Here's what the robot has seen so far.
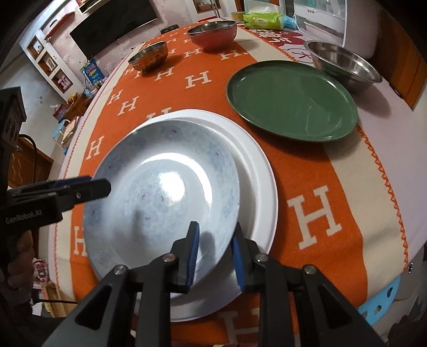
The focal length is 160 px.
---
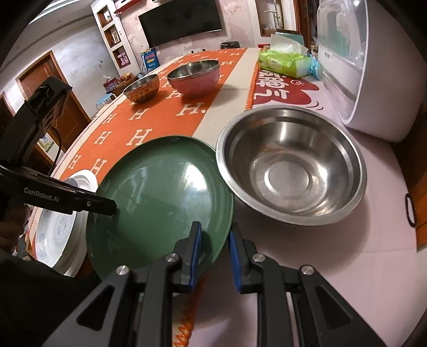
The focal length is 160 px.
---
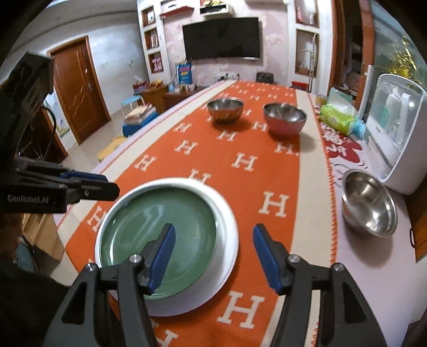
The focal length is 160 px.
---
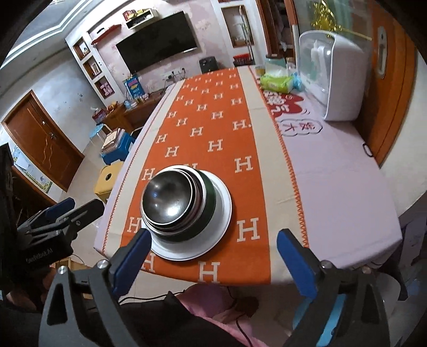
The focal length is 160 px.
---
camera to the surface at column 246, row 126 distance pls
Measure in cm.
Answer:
Depth: 49.3 cm.
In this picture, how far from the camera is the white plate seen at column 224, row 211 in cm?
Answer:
Estimated at 33.2 cm.
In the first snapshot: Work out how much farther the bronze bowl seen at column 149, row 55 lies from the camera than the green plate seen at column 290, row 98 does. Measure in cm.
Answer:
Around 9.8 cm deeper.
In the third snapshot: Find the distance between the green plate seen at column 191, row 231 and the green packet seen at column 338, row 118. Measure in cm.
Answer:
~56.8 cm
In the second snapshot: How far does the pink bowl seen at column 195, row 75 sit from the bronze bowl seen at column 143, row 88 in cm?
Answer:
They're about 16.7 cm apart.
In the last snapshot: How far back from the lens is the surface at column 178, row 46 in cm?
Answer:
155.7 cm.
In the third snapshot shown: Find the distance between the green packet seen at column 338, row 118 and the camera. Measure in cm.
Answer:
About 40.4 cm from the camera.
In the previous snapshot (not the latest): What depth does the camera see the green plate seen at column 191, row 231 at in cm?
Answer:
20.5 cm from the camera.
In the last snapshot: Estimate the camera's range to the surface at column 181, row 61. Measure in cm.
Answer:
179.9 cm or so.
